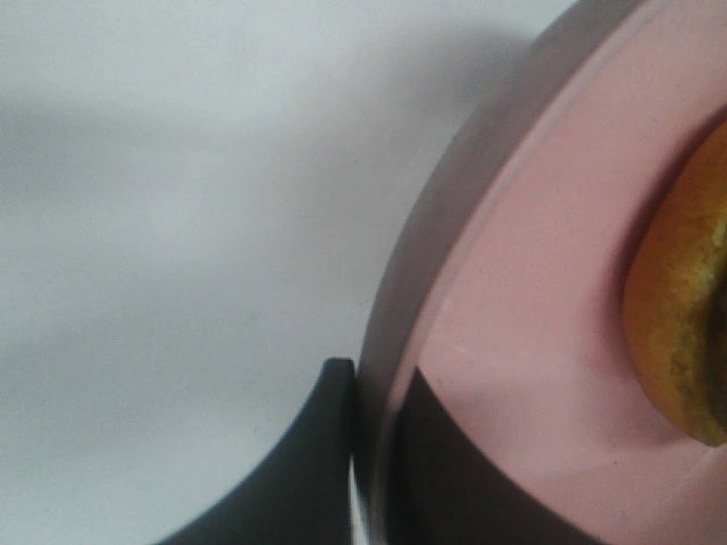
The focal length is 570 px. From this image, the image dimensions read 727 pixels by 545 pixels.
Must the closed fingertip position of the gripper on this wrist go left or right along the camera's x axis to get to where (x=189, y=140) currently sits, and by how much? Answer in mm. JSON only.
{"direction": "left", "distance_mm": 58}

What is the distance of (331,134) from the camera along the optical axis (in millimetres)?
215

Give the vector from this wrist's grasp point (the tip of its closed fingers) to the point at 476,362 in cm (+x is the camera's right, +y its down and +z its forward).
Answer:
(2.4, -0.7, 0.1)

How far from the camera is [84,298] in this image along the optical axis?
190 millimetres

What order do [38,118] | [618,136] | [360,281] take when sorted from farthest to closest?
[360,281]
[38,118]
[618,136]

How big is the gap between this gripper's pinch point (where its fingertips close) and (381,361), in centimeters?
3.1

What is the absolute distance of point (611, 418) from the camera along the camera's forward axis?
0.15 metres

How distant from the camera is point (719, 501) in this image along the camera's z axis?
0.16 metres

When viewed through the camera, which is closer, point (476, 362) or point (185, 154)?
point (476, 362)

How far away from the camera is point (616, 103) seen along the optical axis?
0.11 m

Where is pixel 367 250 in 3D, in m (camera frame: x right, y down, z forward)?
(0.002, 0.000, 0.247)

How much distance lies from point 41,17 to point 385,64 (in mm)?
114

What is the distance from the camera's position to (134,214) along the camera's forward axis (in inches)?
7.42

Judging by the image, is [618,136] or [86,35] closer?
[618,136]

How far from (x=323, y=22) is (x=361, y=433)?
0.489 feet

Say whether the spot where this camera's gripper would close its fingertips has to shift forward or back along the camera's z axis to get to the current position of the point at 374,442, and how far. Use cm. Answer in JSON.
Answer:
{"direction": "back", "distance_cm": 2.6}

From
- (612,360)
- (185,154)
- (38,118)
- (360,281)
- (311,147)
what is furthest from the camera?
(360,281)

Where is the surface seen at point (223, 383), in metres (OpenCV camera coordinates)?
(-0.058, 0.054, 0.233)

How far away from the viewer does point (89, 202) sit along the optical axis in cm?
18.0

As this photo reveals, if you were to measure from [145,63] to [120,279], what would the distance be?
0.07 meters

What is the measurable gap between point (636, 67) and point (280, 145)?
5.06 inches

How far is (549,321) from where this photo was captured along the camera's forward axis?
129 mm

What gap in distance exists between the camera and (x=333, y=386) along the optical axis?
0.332 feet

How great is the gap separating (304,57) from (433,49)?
0.06m

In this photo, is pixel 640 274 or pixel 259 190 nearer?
pixel 640 274

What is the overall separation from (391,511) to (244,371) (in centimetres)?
15.6

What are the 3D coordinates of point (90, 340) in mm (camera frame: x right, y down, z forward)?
(-94, 31, 197)
